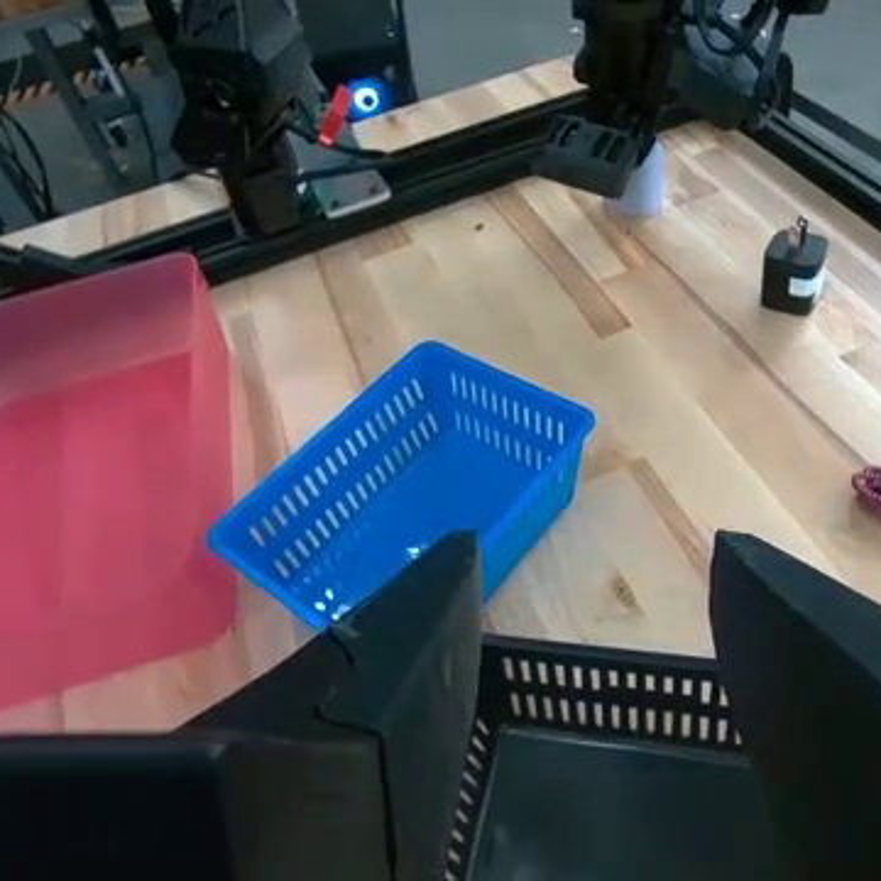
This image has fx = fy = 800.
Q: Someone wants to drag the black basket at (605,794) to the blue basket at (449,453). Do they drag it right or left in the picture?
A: left
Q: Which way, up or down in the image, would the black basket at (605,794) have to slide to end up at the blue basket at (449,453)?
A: up
